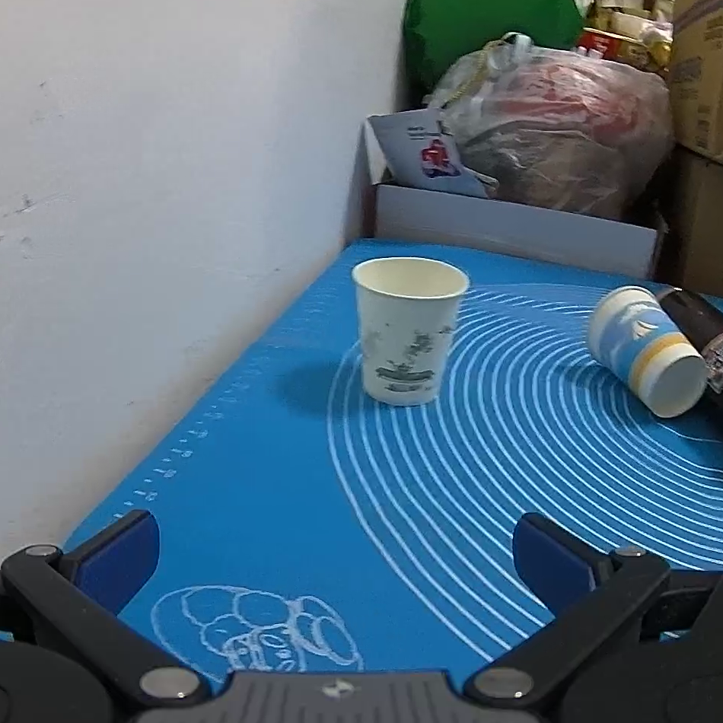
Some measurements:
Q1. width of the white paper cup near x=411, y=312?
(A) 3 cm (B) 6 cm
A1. B

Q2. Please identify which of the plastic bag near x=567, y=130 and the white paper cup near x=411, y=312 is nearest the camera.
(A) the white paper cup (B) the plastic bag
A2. A

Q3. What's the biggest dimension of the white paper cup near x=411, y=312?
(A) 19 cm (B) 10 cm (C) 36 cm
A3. B

